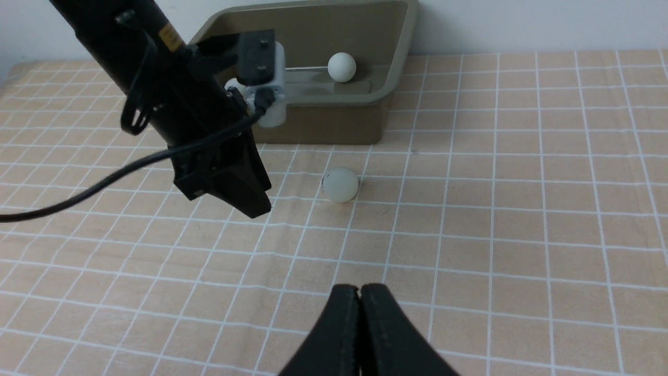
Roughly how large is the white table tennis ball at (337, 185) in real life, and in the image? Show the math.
True span ≈ 3.9 cm
Opposite edges: (322, 185), (358, 185)
Span in pixels = 358 - 322 = 36 px
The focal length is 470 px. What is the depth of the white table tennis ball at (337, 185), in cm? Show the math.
Depth = focal length * true span / span in pixels = 470 * 3.9 / 36 = 50.9 cm
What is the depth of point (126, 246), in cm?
54.7
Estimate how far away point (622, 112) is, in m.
0.529
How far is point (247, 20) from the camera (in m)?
0.687
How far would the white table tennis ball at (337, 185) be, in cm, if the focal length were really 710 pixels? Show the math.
Depth = focal length * true span / span in pixels = 710 * 3.9 / 36 = 76.9 cm
